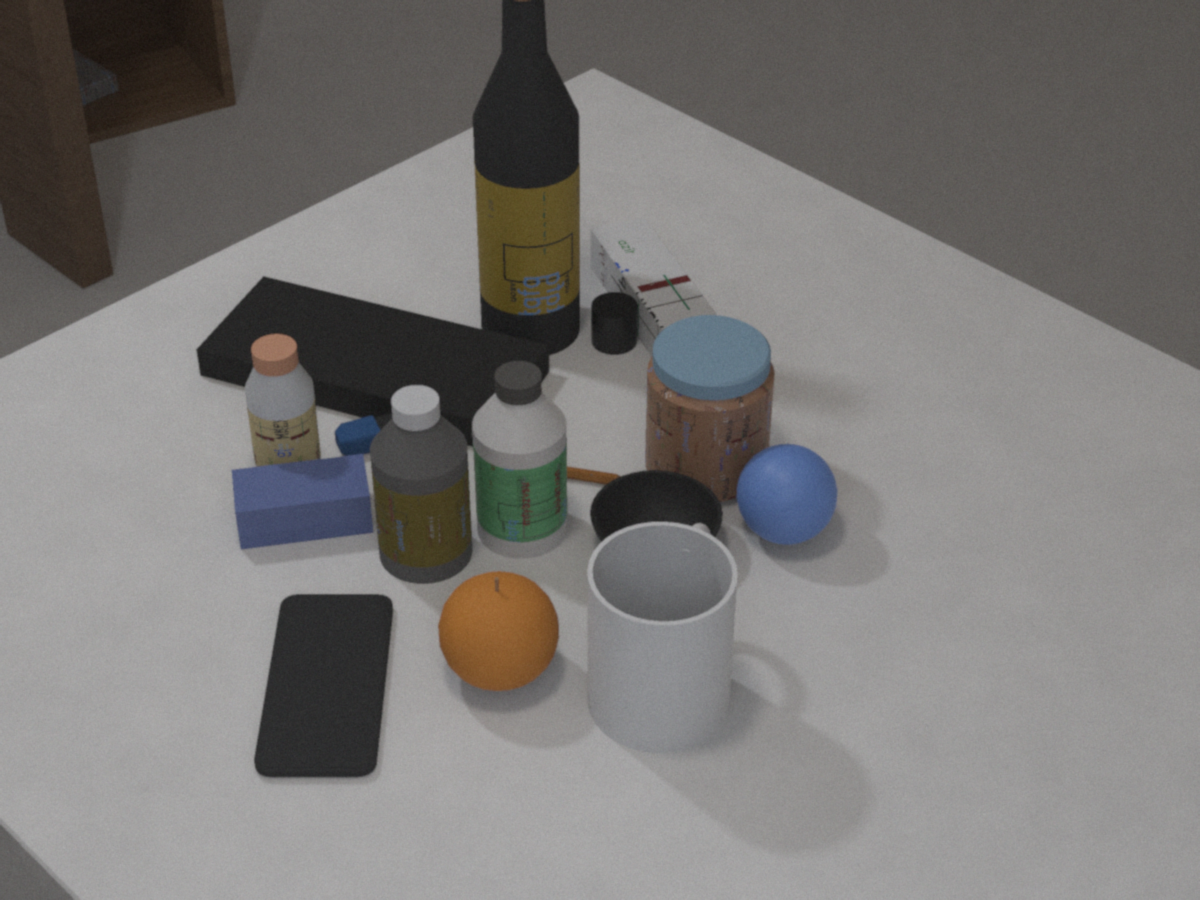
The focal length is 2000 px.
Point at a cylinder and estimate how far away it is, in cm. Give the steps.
Position in the image: (614, 323)
Edges: (614, 292), (614, 354)
Span in pixels = 354 − 292 = 62 px
True span ≈ 4.7 cm
Distance from the camera = focal length × true span ÷ span in pixels = 2000 × 4.7 ÷ 62 = 151.6 cm
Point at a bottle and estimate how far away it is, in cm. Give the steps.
Position in the image: (281, 404)
Edges: (272, 334), (287, 462)
Span in pixels = √((287 − 272)² + (462 − 334)²) = 129 px
True span ≈ 9.0 cm
Distance from the camera = focal length × true span ÷ span in pixels = 2000 × 9.0 ÷ 129 = 139.5 cm
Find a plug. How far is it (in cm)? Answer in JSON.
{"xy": [359, 434], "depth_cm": 141.4}
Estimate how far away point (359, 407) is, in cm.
144.9
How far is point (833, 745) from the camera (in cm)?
121.5
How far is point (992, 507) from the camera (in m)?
1.38
